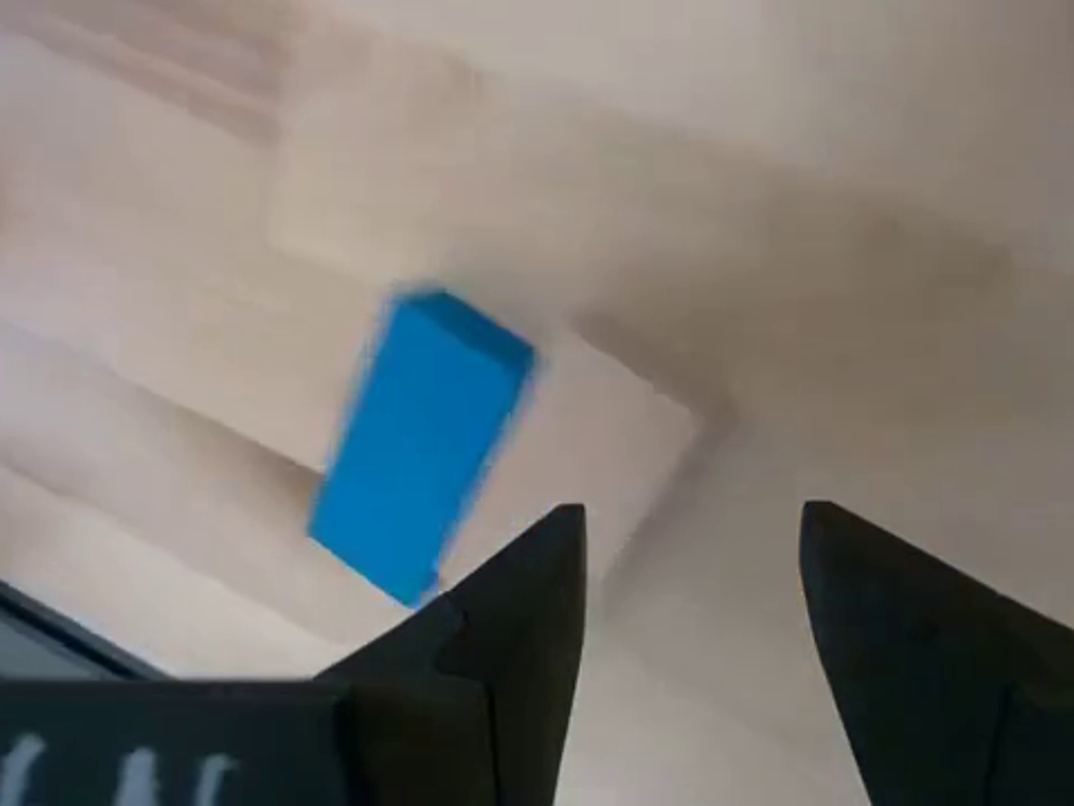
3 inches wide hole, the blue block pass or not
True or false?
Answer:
True
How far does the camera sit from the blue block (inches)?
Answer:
Approx. 5.3 inches
